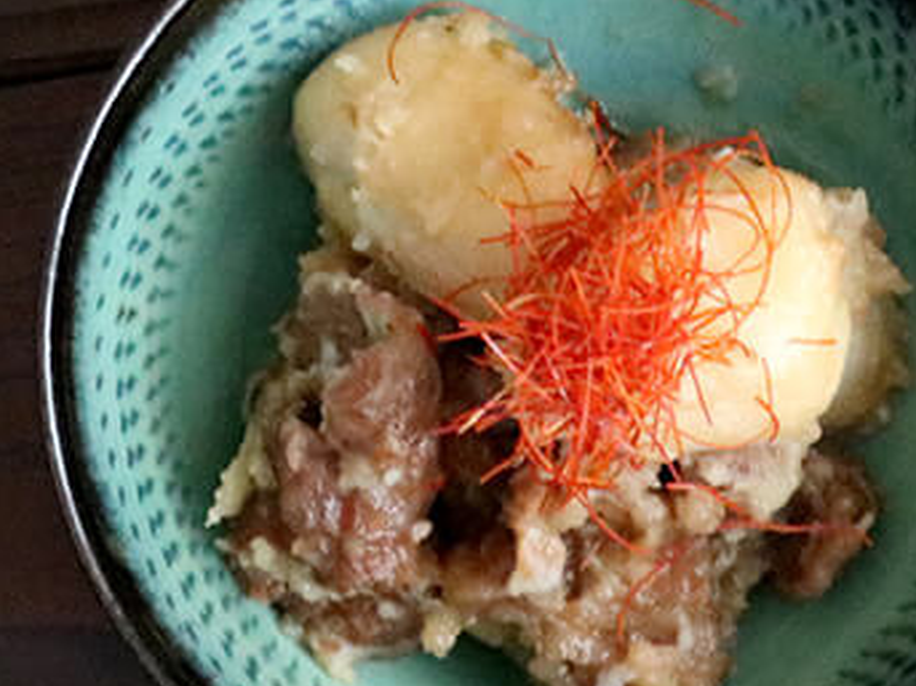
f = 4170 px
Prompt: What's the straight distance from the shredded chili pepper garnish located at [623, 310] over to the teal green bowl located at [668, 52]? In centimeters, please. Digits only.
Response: 4.6

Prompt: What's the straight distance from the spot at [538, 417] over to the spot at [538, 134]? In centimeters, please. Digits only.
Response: 3.3

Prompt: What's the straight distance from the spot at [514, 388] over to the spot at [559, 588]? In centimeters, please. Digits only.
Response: 2.5

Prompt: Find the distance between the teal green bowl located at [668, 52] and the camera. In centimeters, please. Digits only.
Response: 50.5

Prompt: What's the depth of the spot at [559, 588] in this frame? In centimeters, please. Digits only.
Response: 47.6

